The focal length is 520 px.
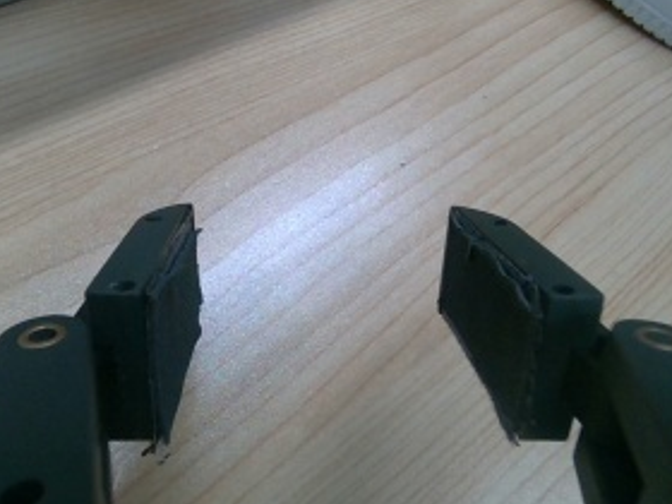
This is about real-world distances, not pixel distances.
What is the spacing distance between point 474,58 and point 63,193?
14.7 centimetres

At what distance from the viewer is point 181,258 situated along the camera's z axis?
9.0 centimetres

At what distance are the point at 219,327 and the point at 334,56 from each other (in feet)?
0.33

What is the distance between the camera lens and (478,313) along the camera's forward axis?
0.10 m

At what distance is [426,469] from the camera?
12.6 centimetres

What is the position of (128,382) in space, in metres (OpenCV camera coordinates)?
(-0.031, 0.019, 0.075)

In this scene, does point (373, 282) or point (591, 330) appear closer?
point (591, 330)

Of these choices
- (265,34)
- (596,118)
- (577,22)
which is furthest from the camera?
(577,22)

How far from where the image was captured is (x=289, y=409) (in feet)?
0.40

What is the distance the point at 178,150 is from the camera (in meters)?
0.14

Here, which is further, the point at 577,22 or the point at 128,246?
the point at 577,22

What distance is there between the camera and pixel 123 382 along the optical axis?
0.245 ft

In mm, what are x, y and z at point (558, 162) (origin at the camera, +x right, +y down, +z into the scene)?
(74, -30, 183)

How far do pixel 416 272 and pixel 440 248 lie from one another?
12 millimetres

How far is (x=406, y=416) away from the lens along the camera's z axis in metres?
0.13

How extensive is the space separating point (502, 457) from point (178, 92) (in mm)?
134

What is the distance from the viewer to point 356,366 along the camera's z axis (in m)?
0.13

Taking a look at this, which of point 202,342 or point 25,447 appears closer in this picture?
point 25,447

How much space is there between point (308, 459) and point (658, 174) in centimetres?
16.0

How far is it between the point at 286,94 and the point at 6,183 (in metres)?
0.08

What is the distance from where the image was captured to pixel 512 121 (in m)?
0.19

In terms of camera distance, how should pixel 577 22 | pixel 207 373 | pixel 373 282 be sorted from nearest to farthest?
pixel 207 373
pixel 373 282
pixel 577 22

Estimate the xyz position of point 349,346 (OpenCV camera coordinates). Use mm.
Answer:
(3, 24, 133)
